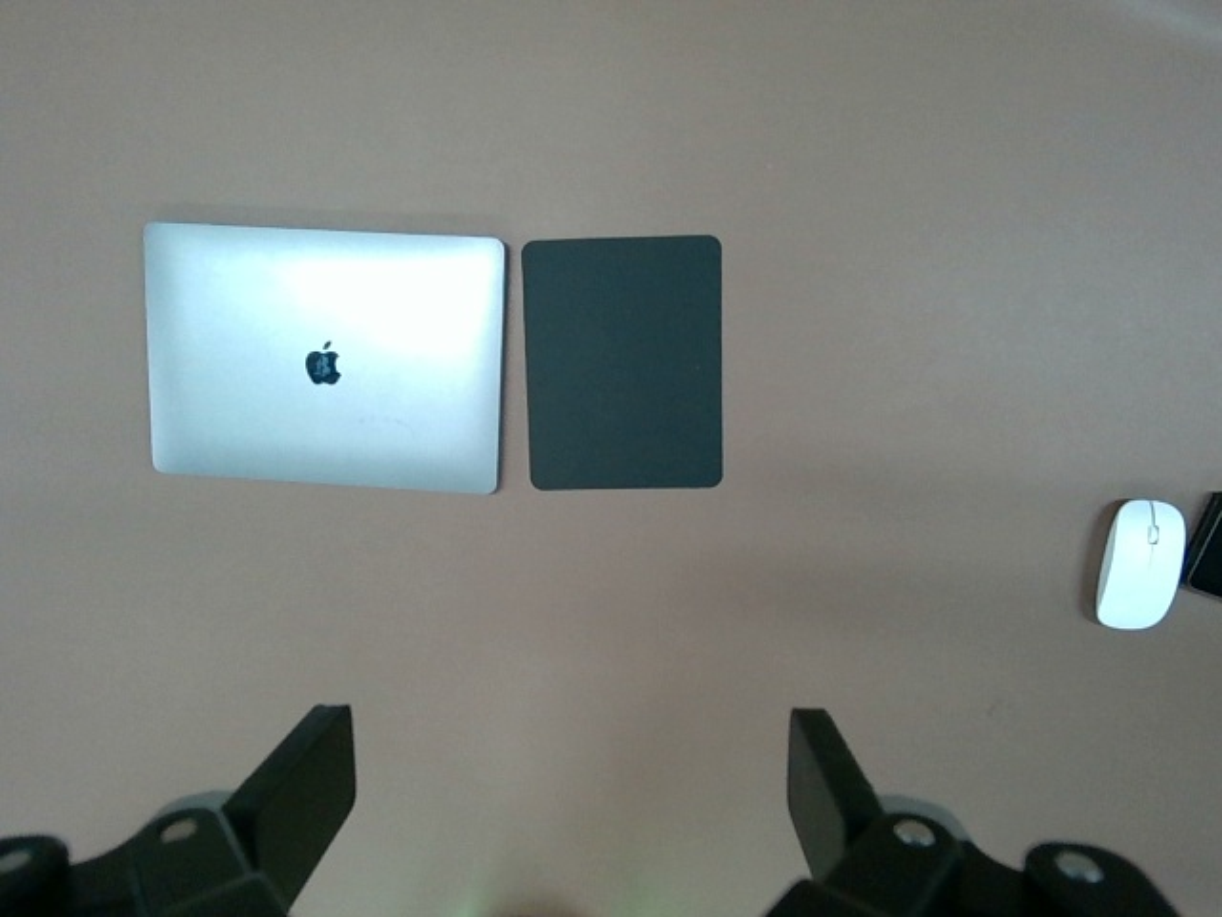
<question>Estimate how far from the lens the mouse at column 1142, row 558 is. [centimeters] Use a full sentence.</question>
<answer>The mouse at column 1142, row 558 lies at roughly 61 centimeters from the camera.</answer>
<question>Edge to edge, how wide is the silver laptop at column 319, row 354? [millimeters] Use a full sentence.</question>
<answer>The physical width of the silver laptop at column 319, row 354 comes out to 210 millimeters.</answer>
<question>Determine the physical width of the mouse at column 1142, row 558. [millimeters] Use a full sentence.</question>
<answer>A grasp on the mouse at column 1142, row 558 requires a jaw opening of about 62 millimeters.</answer>
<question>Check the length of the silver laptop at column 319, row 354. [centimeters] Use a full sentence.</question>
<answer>A ruler laid along the silver laptop at column 319, row 354 would read about 30 centimeters.</answer>
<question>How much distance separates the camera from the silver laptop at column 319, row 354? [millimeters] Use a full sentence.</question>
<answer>The camera sees the silver laptop at column 319, row 354 at a depth of 620 millimeters.</answer>
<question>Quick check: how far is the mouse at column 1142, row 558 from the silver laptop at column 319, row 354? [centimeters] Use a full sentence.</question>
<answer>distance from the mouse at column 1142, row 558 to the silver laptop at column 319, row 354 is roughly 71 centimeters</answer>
